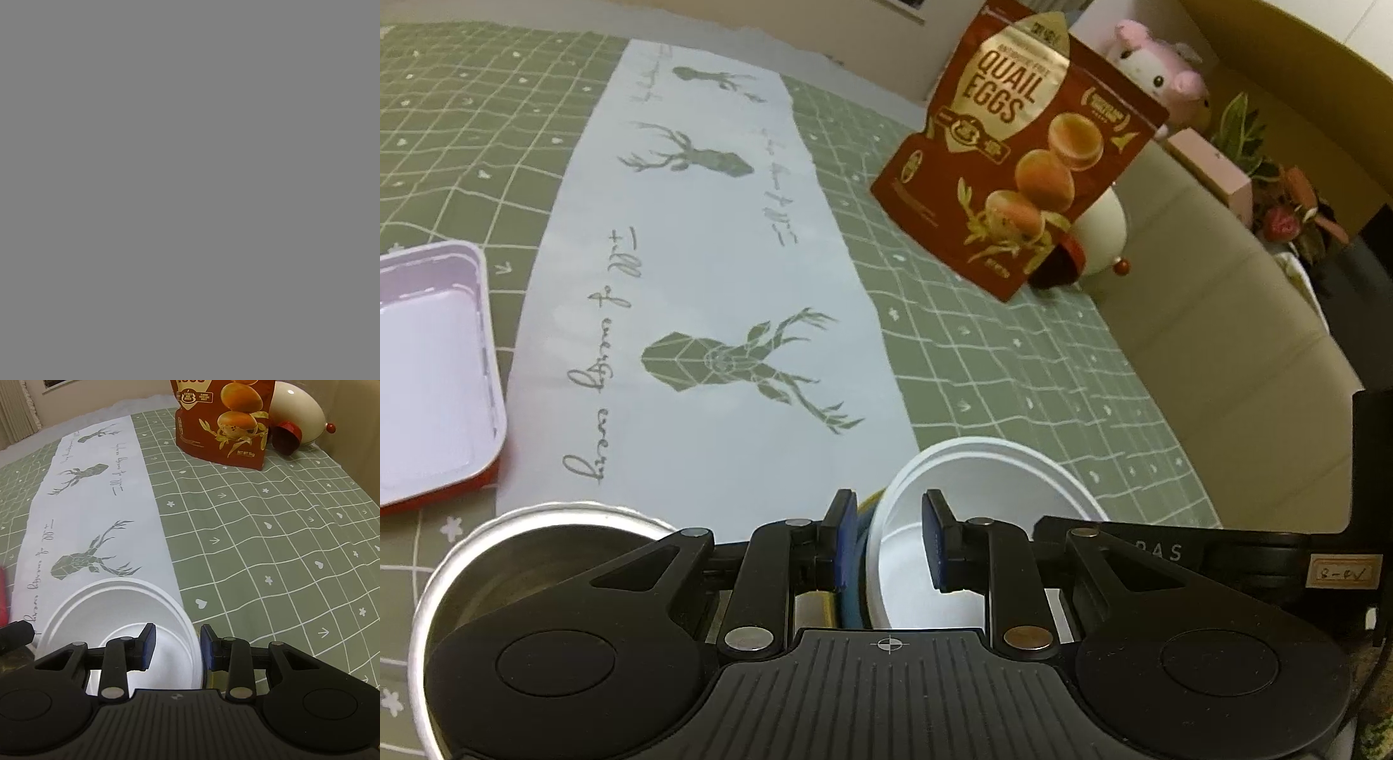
How far away from the viewer does the white bowl located at (116, 608) sit?
1: 16.2 cm
2: 25.8 cm
3: 65.5 cm
4: 41.1 cm
Answer: 1
Seen from the camera, which is farther off, the quail-egg bag located at (224, 424) or pixel (135, 567)?
1: pixel (135, 567)
2: the quail-egg bag located at (224, 424)
Answer: 2
How far into the scene is pixel (143, 502), counting from the camera?
1: 13.9 cm
2: 27.7 cm
3: 19.6 cm
4: 39.1 cm
Answer: 4
Along the viewing direction, how far away is pixel (163, 616)?
1: 15.1 cm
2: 8.2 cm
3: 4.4 cm
Answer: 1
From where the camera sits, does pixel (153, 505) lie nearer than pixel (145, 599)?
1: Yes
2: No
Answer: 2
Of pixel (58, 631) and pixel (29, 438), which lies nearer to the camera?
1: pixel (29, 438)
2: pixel (58, 631)
Answer: 2
